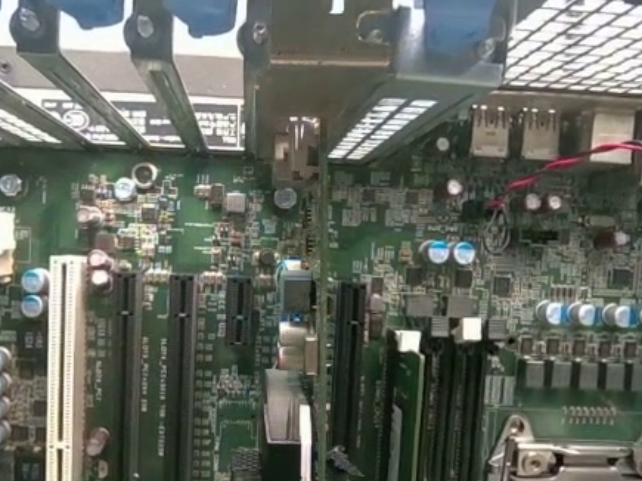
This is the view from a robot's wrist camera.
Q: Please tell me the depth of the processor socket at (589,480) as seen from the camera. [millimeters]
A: 224 mm
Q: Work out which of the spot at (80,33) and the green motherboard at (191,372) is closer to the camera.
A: The spot at (80,33)
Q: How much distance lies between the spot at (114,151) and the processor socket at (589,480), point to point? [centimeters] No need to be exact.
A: 22 cm
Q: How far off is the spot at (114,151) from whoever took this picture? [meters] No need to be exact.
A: 0.21 m
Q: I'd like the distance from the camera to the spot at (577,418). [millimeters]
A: 228 mm
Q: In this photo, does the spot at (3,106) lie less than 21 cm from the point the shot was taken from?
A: Yes
